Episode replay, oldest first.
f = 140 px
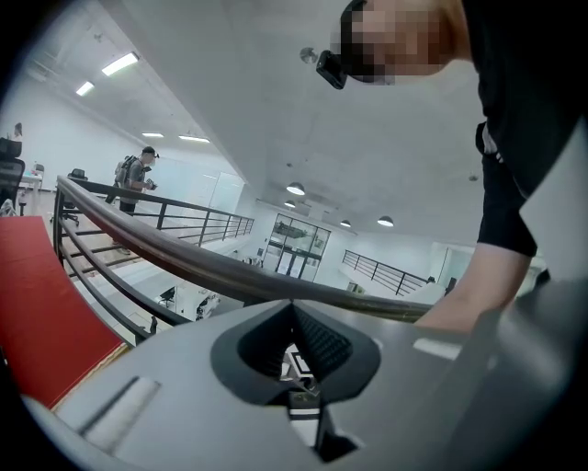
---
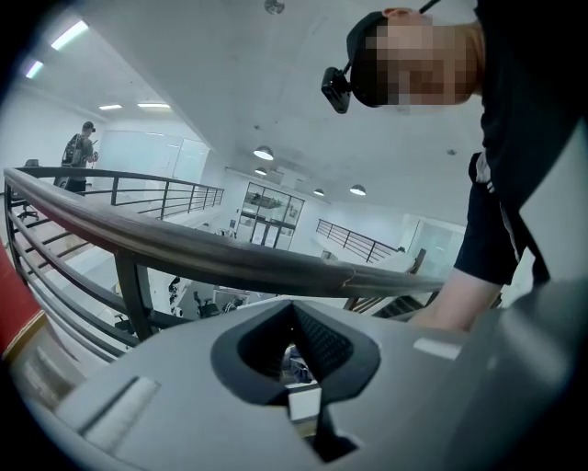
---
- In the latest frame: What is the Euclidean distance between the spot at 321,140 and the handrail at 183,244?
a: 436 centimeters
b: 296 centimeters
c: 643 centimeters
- a
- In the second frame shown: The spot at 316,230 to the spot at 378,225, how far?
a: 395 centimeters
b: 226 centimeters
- a
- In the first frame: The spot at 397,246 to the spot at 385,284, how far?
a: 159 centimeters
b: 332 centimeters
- a
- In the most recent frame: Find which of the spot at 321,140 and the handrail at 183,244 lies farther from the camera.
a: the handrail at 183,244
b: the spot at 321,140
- b
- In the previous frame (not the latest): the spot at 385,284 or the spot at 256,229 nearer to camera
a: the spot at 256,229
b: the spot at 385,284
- b
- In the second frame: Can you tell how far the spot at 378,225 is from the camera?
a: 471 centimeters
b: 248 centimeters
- a
